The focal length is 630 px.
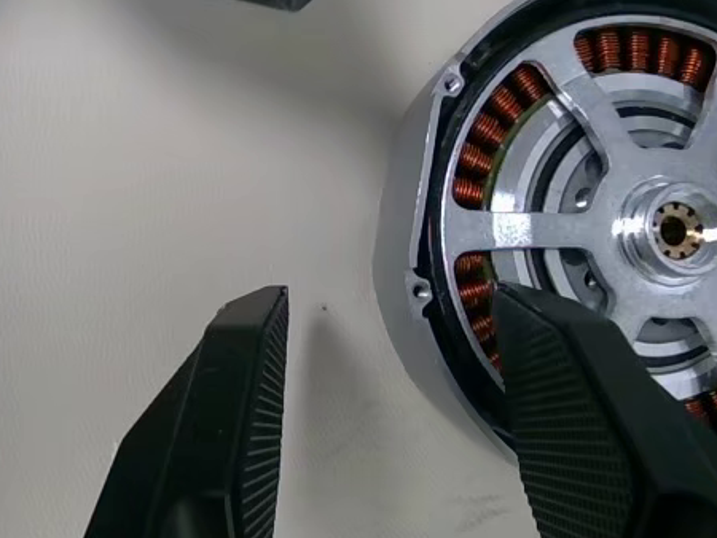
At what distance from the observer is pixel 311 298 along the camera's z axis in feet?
0.42

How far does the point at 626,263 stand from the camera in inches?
4.43

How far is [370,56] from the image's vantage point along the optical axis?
0.13m

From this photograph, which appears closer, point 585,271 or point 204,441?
point 204,441

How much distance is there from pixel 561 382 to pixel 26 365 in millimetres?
100

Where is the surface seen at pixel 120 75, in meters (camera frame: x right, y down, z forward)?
(-0.049, -0.040, 0.124)

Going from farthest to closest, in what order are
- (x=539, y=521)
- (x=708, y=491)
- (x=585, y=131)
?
(x=585, y=131) → (x=539, y=521) → (x=708, y=491)

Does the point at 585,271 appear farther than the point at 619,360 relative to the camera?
Yes

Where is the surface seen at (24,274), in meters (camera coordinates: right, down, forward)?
(-0.066, 0.001, 0.121)

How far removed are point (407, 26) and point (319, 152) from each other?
3.4 centimetres

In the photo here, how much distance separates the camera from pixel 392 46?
0.14m

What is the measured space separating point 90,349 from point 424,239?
69 mm

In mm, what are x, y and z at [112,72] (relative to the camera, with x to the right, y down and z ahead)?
(-50, -40, 124)

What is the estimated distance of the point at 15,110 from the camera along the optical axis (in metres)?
0.12

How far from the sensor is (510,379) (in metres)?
0.09

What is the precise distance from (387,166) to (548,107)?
34 mm

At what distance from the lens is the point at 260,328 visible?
0.08 m

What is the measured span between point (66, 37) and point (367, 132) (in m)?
0.07

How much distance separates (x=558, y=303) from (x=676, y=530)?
0.103 ft

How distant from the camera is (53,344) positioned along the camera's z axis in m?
0.12

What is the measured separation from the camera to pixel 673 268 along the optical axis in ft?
0.38

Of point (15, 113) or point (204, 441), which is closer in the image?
point (204, 441)

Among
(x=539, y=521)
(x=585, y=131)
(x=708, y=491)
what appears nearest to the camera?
(x=708, y=491)
